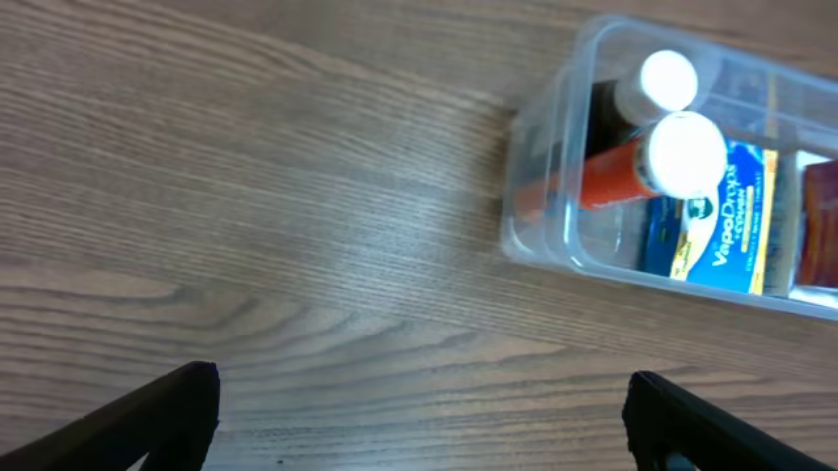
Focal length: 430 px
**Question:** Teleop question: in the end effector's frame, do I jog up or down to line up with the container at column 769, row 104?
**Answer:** You'd move up.

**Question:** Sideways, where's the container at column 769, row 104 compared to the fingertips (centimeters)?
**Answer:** 21.2 centimeters to the right.

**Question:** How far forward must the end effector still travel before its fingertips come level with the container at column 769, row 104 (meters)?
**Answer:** Something like 0.196 meters.

